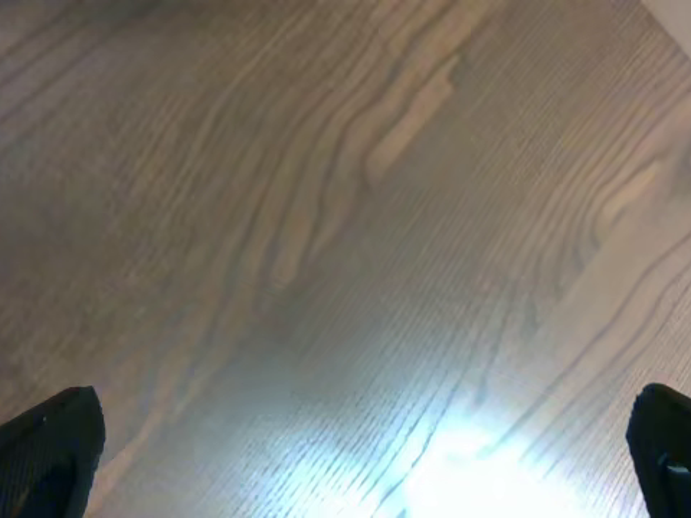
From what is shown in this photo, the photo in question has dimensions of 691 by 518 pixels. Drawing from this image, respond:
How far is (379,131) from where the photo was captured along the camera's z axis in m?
0.35

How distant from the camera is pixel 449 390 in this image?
1.199ft

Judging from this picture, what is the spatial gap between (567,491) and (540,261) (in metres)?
0.20

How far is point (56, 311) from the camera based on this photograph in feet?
1.06

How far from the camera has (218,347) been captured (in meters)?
0.34

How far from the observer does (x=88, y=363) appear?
1.072 ft

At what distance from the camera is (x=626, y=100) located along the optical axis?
1.254 ft

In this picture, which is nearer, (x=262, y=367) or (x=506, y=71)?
(x=262, y=367)

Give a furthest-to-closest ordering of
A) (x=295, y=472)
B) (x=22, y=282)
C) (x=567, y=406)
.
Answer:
(x=567, y=406)
(x=295, y=472)
(x=22, y=282)

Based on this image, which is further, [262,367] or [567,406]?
[567,406]

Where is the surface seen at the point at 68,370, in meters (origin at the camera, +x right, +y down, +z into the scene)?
(-0.186, 0.075, 0.325)

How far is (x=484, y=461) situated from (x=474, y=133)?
0.866 feet

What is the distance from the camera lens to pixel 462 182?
36.2 centimetres

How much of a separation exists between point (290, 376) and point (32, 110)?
24.9 cm

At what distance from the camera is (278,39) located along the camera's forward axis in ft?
1.11

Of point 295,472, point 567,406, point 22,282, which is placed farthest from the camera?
point 567,406

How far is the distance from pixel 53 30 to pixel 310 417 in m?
0.32

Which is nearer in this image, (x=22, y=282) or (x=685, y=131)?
(x=22, y=282)

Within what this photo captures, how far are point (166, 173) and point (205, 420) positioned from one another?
0.579 ft

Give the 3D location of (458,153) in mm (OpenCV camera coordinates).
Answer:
(89, -83, 361)

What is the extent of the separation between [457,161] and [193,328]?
233 millimetres

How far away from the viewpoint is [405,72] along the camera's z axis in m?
0.35

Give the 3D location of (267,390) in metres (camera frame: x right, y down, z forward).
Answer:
(-0.056, 0.096, 0.344)
